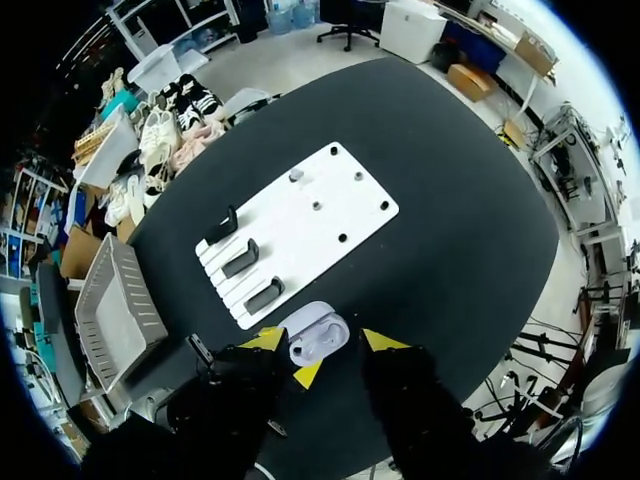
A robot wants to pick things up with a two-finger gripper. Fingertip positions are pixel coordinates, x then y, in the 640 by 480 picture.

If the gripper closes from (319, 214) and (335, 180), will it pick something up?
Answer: No

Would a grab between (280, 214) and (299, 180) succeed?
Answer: No

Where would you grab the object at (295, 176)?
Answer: [[289, 196], [307, 164]]

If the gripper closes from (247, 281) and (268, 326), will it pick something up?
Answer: Yes

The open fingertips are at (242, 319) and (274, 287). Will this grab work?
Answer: No

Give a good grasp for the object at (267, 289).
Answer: [[259, 283], [278, 307]]

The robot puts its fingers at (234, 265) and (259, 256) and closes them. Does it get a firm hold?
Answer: No

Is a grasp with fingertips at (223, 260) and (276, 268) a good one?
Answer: No

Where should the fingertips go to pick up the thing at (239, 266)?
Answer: [[238, 250], [254, 272]]

